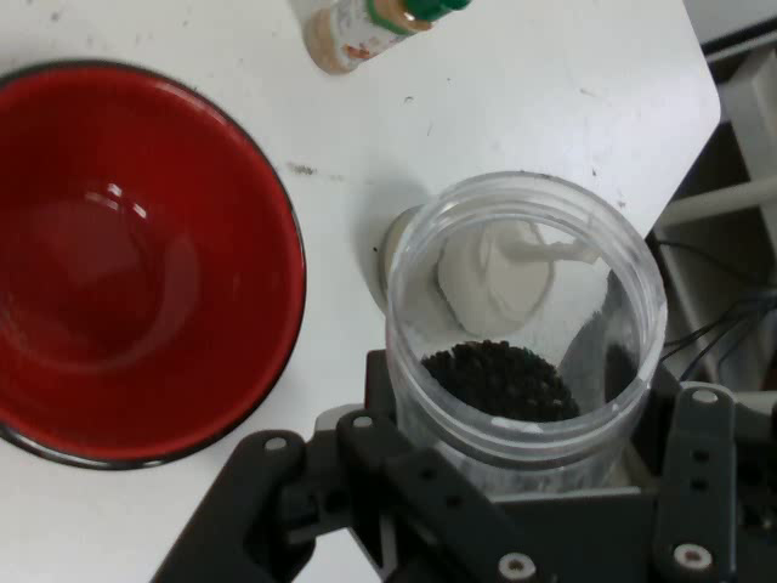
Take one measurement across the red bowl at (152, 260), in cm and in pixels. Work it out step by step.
True size ≈ 14.9 cm
Opposite edges: (152, 73), (152, 462)
Apparent size = 462 - 73 = 389 px
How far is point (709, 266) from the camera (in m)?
1.44
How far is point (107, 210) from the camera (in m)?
0.33
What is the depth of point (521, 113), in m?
0.56
